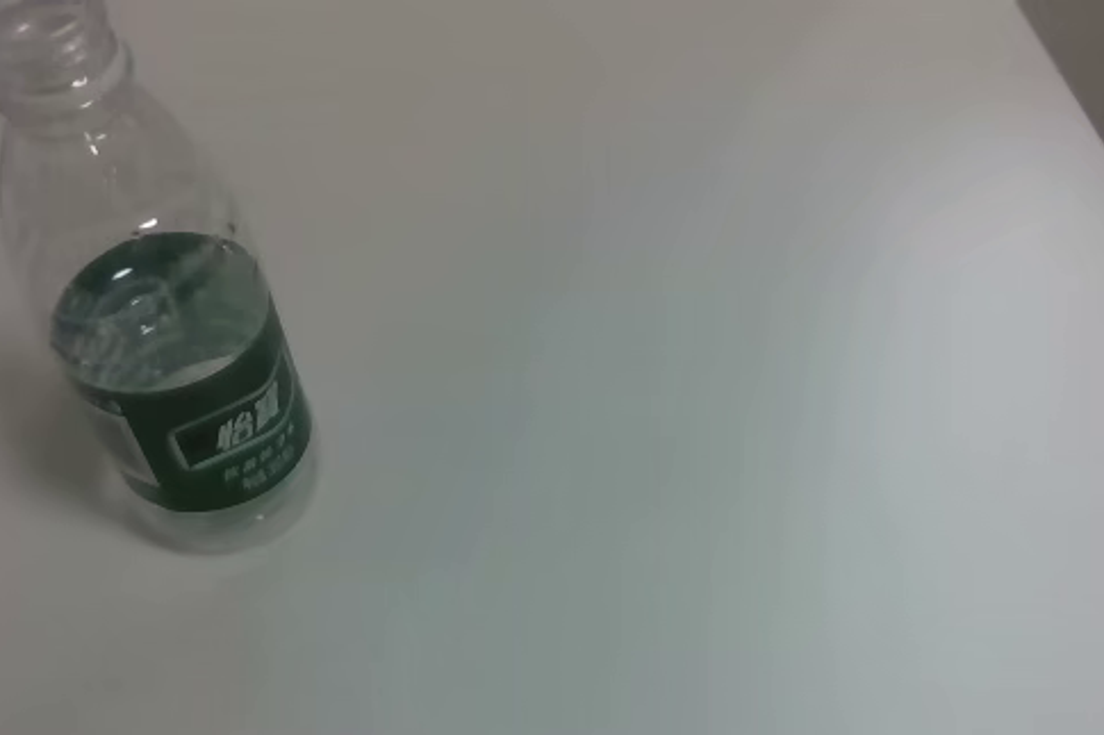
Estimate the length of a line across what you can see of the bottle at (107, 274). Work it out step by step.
Actual span ~ 5.1 cm
Edge pixels: (30, 306), (240, 220)
Span in pixels = sqrt((240 - 30)**2 + (306 - 220)**2) = 227 px
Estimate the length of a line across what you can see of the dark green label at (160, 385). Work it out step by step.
Actual span ~ 4.7 cm
Edge pixels: (96, 417), (279, 326)
Span in pixels = sqrt((279 - 96)**2 + (417 - 326)**2) = 204 px
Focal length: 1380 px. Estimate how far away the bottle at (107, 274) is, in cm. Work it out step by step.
Distance = focal length * actual span / span in pixels = 1380 * 5.1 / 227 = 31.0 cm
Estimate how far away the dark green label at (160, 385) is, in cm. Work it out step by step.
Distance = focal length * actual span / span in pixels = 1380 * 4.7 / 204 = 31.8 cm
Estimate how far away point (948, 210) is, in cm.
48.0
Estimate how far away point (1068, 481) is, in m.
0.404
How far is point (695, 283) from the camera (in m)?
0.452
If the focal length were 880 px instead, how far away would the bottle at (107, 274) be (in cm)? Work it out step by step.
Distance = focal length * actual span / span in pixels = 880 * 5.1 / 227 = 19.8 cm
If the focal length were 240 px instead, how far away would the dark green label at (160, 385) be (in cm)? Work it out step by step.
Distance = focal length * actual span / span in pixels = 240 * 4.7 / 204 = 5.5 cm
